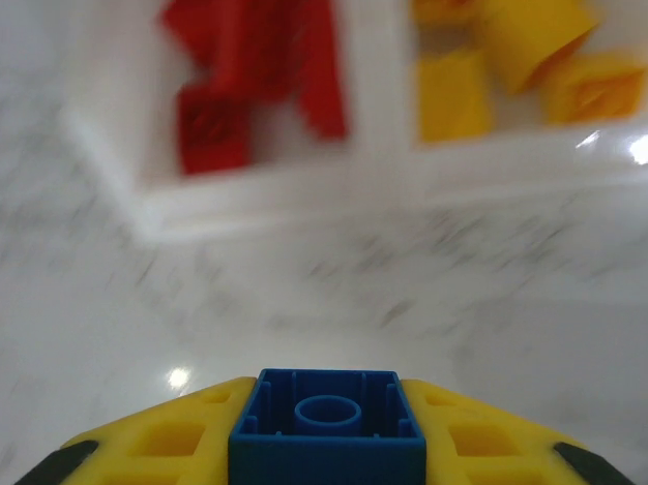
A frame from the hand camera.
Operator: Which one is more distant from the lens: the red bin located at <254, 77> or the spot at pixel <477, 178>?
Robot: red bin located at <254, 77>
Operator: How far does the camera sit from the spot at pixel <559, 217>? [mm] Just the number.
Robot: 191
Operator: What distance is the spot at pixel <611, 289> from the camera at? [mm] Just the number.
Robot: 182
